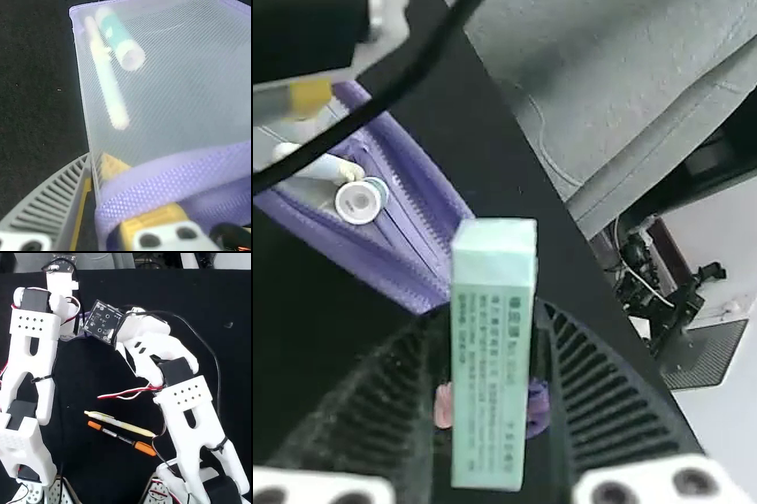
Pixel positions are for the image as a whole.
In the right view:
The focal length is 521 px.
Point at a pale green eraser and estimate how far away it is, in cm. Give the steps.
Position in the image: (494, 350)
Endpoints: (451, 352), (529, 354)
Size in the image = sqrt((529 - 451)^2 + (354 - 352)^2) = 78 px
Actual size ≈ 1.8 cm
Depth = focal length * actual size / size in the image = 521 * 1.8 / 78 = 12.0 cm
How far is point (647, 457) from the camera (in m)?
0.09
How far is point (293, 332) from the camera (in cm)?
27.5
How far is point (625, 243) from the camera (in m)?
1.90
